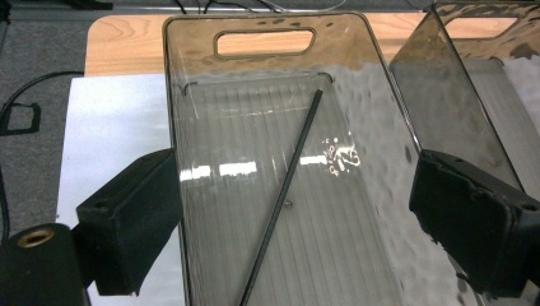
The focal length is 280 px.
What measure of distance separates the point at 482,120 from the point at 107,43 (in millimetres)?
349

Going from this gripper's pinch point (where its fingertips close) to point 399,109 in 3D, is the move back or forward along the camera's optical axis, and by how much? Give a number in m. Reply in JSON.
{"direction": "forward", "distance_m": 0.080}

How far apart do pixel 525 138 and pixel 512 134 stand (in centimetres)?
1.4

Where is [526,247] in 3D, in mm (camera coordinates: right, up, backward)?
(59, -22, -63)

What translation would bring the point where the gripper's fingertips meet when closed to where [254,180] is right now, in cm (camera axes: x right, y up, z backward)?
(-2.3, -1.5, -12.1)

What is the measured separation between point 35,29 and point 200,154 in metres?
1.15

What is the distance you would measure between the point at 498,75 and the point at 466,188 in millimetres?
342

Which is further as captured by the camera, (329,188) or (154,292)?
(329,188)

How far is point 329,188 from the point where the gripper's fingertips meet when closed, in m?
0.14

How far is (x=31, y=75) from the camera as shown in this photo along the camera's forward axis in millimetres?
904

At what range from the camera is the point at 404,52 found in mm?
276

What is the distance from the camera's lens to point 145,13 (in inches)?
40.71

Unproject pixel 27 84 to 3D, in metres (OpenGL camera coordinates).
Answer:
(-0.789, 0.224, -0.892)

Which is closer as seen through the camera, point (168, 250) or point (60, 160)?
point (168, 250)

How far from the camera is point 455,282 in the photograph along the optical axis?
0.538 ft

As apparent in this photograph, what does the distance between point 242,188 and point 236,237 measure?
0.131ft

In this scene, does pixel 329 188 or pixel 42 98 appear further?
pixel 42 98

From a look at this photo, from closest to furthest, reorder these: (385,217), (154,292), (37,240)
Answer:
(37,240) → (154,292) → (385,217)

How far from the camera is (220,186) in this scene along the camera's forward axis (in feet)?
0.75

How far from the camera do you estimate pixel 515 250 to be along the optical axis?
0.06 m

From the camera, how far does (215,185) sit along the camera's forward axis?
0.749ft

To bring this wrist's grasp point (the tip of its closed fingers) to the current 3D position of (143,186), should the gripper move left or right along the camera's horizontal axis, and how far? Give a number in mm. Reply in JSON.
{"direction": "left", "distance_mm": 43}

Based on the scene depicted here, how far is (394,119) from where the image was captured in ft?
0.65

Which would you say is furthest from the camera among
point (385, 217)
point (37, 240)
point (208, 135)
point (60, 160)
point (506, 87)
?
point (60, 160)

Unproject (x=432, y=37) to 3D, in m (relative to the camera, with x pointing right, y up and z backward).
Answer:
(0.141, 0.101, -0.238)

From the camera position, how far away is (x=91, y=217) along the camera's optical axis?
0.202ft

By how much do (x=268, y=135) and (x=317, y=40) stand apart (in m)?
0.09
